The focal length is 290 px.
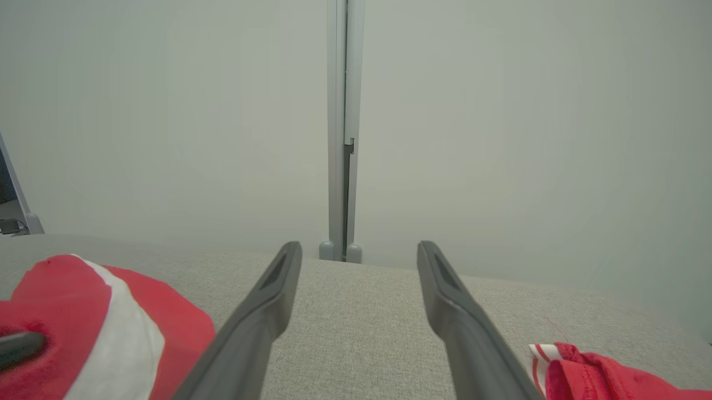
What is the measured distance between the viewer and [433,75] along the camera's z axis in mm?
596

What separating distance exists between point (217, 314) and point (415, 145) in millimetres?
507

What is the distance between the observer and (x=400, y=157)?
2.138 ft

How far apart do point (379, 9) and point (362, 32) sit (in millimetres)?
51

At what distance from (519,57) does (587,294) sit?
1.457ft

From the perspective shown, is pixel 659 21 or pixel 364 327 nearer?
pixel 364 327

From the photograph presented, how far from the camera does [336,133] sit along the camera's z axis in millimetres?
661

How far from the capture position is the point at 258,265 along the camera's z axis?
391 millimetres

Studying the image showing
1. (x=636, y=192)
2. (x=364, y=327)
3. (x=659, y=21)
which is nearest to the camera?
(x=364, y=327)

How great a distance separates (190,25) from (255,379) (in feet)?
2.564

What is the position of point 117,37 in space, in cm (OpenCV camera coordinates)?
(-54.5, -37.2, 65.9)

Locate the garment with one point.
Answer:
(98, 317)

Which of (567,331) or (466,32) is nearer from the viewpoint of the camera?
(567,331)

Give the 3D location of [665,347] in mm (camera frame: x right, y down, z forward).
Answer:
(298, 141, 252)

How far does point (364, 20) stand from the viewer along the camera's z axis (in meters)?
0.587

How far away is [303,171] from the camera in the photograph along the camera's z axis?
2.289ft

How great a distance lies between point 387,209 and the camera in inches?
27.24

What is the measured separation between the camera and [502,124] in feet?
1.971
